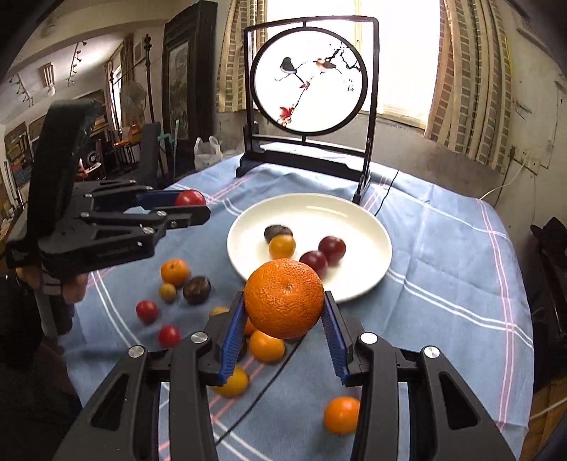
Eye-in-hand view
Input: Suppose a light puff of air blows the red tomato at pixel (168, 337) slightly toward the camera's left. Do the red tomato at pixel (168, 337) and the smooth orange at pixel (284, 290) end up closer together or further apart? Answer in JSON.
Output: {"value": "further apart"}
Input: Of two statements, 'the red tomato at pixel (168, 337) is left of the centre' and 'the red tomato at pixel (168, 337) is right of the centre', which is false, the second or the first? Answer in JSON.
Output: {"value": "the second"}
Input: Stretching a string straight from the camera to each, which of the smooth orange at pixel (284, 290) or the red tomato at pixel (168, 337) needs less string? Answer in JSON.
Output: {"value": "the smooth orange"}
